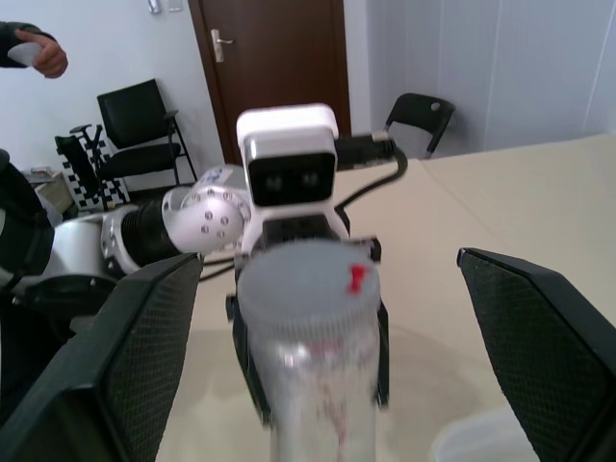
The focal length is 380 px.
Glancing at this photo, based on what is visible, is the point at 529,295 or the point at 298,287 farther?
the point at 298,287

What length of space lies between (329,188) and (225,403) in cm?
20.8

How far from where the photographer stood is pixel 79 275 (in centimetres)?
28.4

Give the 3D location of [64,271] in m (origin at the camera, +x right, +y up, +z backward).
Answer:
(-0.178, -0.033, -0.282)

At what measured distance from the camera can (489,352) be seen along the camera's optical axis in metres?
0.090

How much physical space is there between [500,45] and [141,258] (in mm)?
1055

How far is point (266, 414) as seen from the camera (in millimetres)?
131

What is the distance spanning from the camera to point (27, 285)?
280mm

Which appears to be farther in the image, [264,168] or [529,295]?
[264,168]

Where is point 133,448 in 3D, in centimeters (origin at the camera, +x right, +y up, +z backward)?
(-2.9, -3.7, -6.4)

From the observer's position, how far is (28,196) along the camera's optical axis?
10.45 inches

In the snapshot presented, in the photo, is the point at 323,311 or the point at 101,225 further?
the point at 101,225

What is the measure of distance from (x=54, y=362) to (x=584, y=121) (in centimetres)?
100.9

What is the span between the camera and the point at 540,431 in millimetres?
70

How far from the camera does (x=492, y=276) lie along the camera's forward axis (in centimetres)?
8.8

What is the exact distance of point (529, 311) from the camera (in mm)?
73

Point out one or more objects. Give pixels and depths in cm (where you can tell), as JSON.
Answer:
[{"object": "clear box", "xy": [477, 441]}, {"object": "lid", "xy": [299, 279], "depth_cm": 11.3}]

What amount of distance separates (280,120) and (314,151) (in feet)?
0.076
